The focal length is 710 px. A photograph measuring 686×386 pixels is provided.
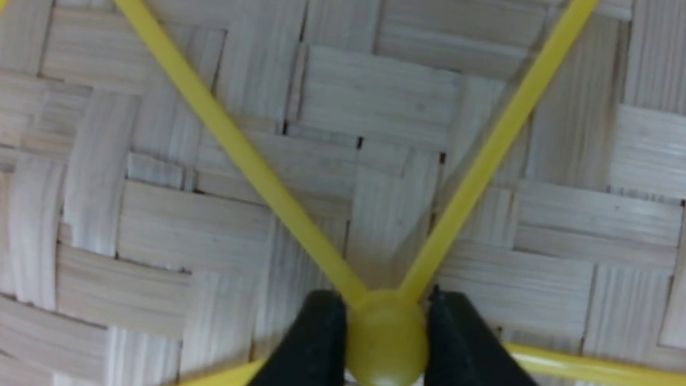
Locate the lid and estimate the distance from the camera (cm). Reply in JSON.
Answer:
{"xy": [376, 91], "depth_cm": 12.0}

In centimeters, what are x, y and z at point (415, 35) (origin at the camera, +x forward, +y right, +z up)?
(11.9, 1.2, 2.7)

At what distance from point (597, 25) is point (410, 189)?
0.042 m

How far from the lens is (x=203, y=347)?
0.125 m

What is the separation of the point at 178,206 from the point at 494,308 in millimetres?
57

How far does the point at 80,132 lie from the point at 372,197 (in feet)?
0.171

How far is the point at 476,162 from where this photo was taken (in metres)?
0.119

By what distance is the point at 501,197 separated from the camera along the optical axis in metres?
0.120

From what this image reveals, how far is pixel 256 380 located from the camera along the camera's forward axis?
87 millimetres

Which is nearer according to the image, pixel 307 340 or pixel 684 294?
pixel 307 340

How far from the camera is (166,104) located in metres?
0.123

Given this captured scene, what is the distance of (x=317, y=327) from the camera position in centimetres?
10.1

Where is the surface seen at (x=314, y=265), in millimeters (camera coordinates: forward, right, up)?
(121, -5, -12)

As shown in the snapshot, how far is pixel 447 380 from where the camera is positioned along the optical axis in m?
0.095

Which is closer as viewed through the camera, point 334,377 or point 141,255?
point 334,377

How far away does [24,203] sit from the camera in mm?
129
